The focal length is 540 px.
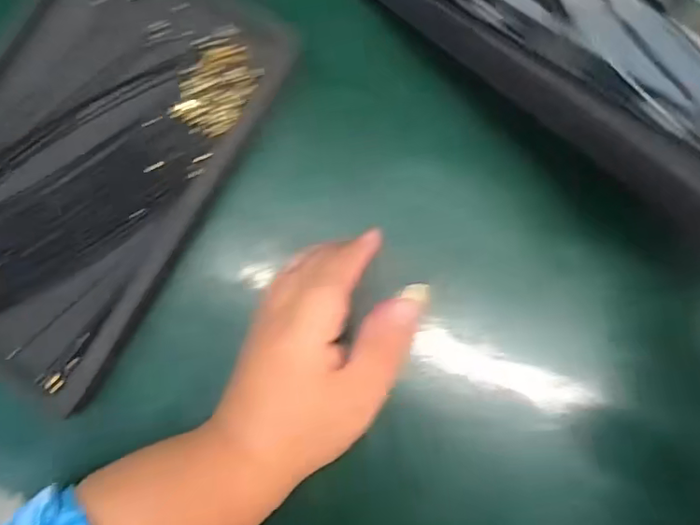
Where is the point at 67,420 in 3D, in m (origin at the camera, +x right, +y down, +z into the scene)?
(-0.152, 0.085, 0.274)

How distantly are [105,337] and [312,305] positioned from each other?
0.417ft

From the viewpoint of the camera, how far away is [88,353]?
0.28 meters

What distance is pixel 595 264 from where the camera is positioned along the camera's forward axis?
328 millimetres

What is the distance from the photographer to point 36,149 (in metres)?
0.31

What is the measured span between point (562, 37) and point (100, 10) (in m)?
0.26

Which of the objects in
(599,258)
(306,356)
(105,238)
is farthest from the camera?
(599,258)

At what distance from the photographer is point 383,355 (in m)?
0.24

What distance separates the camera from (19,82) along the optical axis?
11.88 inches

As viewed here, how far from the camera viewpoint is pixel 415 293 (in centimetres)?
23.4

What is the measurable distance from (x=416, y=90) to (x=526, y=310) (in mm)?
149

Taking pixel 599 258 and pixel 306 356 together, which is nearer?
pixel 306 356

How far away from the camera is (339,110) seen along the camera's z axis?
1.065ft

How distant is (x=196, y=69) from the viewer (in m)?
0.30

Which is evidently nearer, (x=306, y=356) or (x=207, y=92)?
(x=306, y=356)

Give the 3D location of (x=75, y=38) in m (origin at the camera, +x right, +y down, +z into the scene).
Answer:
(-0.169, -0.138, 0.317)

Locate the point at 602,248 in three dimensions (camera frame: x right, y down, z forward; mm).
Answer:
(140, -8, 324)

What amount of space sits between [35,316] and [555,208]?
300mm

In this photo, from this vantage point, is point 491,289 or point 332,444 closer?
point 332,444

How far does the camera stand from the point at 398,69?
0.32 metres

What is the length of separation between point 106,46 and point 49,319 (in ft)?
0.57

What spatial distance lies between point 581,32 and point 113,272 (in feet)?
0.85

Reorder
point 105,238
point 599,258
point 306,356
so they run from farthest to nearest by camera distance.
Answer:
1. point 599,258
2. point 105,238
3. point 306,356
